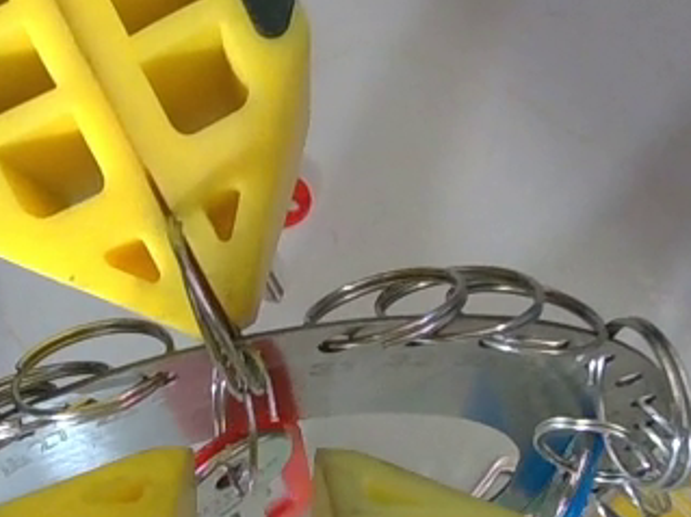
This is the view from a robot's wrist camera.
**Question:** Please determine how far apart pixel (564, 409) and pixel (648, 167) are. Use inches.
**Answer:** 7.1 in

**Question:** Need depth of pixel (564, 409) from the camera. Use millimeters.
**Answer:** 136 mm

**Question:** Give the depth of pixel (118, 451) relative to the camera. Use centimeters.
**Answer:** 11.7 cm

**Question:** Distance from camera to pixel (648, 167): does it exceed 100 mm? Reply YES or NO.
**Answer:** YES

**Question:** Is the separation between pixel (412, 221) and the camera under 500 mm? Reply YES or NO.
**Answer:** YES

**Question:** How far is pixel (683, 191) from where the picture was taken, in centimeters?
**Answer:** 28.8 cm

